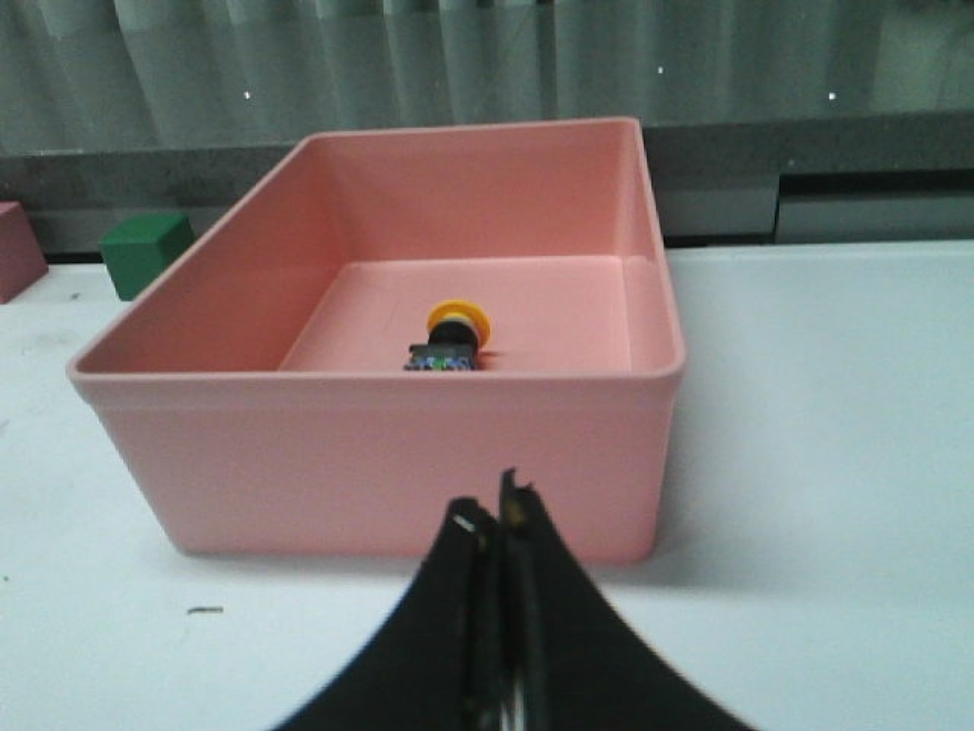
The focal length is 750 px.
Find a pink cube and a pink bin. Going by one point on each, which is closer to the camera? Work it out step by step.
Pink cube: at (32, 267), depth: about 61.6 cm
Pink bin: at (271, 427), depth: about 29.5 cm
Compare the depths: 29.5 < 61.6
Closer: pink bin
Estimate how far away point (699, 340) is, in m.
0.47
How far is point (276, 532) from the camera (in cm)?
33.1
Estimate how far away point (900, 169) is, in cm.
52.0
